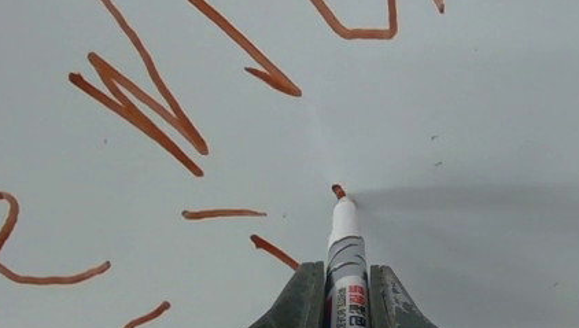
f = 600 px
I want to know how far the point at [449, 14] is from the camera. 0.158 metres
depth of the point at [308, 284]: 0.122 metres
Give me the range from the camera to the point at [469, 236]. 0.193 metres
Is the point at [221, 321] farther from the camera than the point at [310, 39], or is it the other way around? the point at [221, 321]
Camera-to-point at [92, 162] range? 0.182 metres
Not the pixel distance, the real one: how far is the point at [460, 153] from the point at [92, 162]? 0.109 metres
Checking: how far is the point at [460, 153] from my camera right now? 0.178 metres
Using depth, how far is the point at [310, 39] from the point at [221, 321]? 0.106 metres
